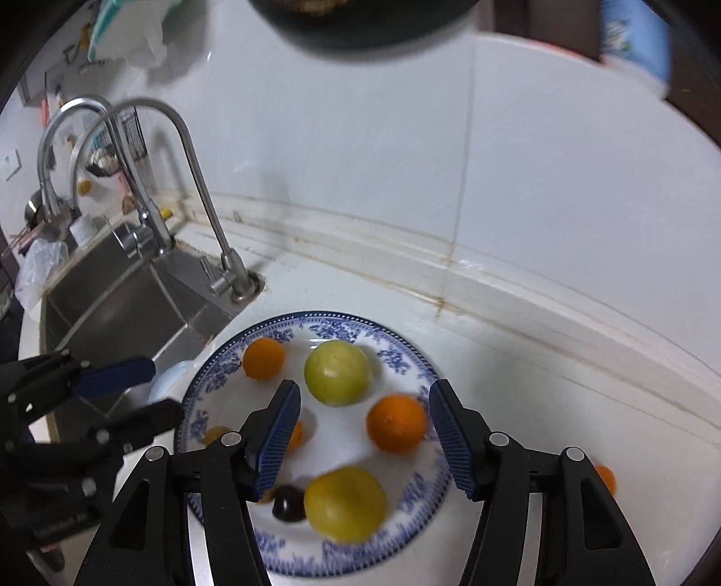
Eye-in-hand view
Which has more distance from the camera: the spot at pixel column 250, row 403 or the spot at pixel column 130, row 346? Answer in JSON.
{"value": "spot at pixel column 130, row 346"}
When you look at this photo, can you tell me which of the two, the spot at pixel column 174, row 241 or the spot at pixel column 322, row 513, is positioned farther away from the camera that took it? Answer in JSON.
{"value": "spot at pixel column 174, row 241"}
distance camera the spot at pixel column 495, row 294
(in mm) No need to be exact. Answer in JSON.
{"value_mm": 233}
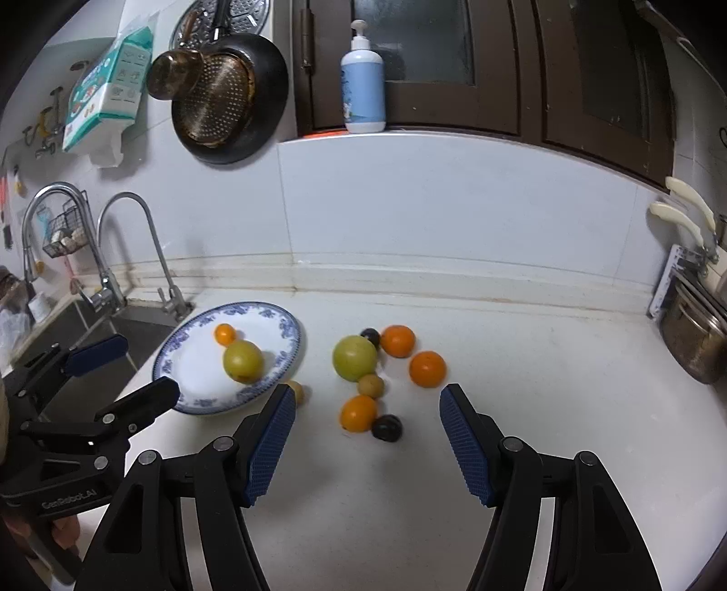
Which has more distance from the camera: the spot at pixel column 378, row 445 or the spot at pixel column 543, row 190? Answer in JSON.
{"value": "spot at pixel column 543, row 190"}
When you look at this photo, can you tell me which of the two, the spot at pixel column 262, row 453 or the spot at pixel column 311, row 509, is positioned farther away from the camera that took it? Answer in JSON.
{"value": "spot at pixel column 311, row 509"}
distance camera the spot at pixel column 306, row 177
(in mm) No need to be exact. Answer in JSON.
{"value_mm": 375}
